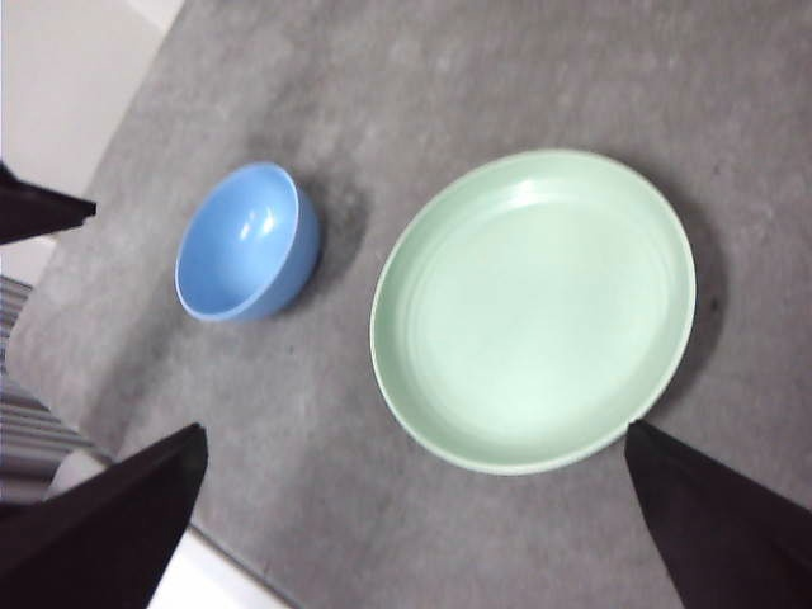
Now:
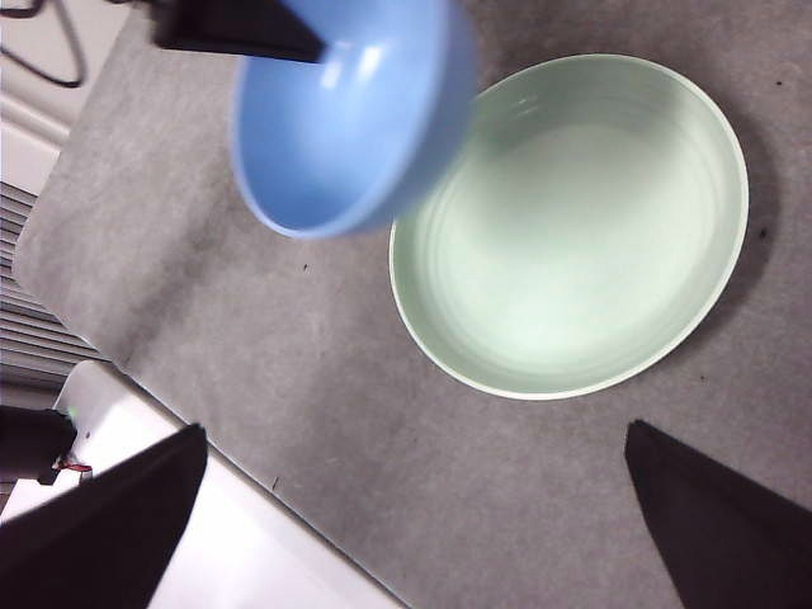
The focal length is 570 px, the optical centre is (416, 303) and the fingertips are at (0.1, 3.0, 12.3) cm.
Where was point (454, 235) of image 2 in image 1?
[432, 315]
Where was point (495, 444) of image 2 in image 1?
[480, 518]
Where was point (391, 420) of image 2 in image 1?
[378, 498]
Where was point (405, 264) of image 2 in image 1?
[386, 344]
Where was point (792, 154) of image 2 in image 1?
[734, 232]
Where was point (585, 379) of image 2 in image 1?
[563, 449]
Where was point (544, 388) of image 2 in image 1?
[525, 460]
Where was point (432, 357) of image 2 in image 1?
[414, 434]
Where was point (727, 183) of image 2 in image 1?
[676, 261]
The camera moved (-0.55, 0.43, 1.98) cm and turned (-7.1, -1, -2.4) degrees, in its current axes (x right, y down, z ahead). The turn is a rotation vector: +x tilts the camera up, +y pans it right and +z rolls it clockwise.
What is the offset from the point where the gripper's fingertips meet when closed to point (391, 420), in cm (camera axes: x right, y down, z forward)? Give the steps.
In image 1: (378, 498)
Lens distortion: small
With the camera's turn undone = (378, 498) rotated by (7.1, 1, 2.4) degrees = (383, 420)
Parallax in x = 383 - 391 = -8 px, too small to triangulate
Depth by eye ≈ 36.0 cm
Right of the camera = (x - centre x) · depth / focal length = (391 - 416) · 36.0 / 570 = -1.6 cm
Down from the camera = (y - centre y) · depth / focal length = (420 - 303) · 36.0 / 570 = 7.4 cm
Offset = (right, down, depth) - fingertips = (-1.6, 7.4, 36.0) - (0.1, 3.0, 12.3) = (-1.7, 4.4, 23.7) cm
Between the fingers? no
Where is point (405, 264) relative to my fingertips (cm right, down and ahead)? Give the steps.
In image 1: (386, 344)
Lens distortion: small
With the camera's turn undone = (386, 344) rotated by (7.1, 1, 2.4) degrees = (396, 272)
Parallax in x = 396 - 405 = -9 px, too small to triangulate
Depth by eye ≈ 35.7 cm
Right of the camera = (x - centre x) · depth / focal length = (405 - 416) · 35.7 / 570 = -0.7 cm
Down from the camera = (y - centre y) · depth / focal length = (264 - 303) · 35.7 / 570 = -2.4 cm
Offset = (right, down, depth) - fingertips = (-0.7, -2.4, 35.7) - (0.1, 3.0, 12.3) = (-0.8, -5.4, 23.4) cm
Between the fingers? no
